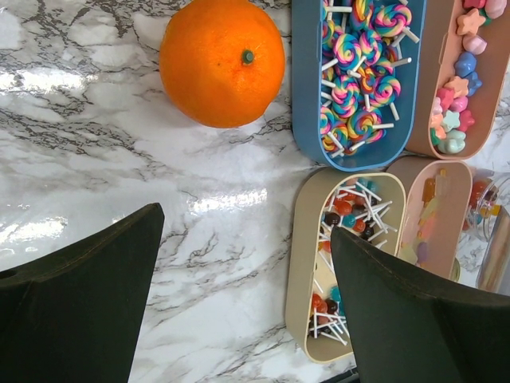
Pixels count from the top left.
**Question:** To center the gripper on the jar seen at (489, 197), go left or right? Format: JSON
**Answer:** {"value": "right"}

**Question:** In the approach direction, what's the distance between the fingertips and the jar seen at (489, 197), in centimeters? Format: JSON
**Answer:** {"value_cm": 14.5}

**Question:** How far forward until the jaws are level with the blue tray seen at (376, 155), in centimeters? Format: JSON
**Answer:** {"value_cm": 12.5}

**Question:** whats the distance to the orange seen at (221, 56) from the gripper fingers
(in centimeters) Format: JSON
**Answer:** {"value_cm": 9.2}

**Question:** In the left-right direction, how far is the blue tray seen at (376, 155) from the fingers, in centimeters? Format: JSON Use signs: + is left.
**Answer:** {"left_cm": -11.3}

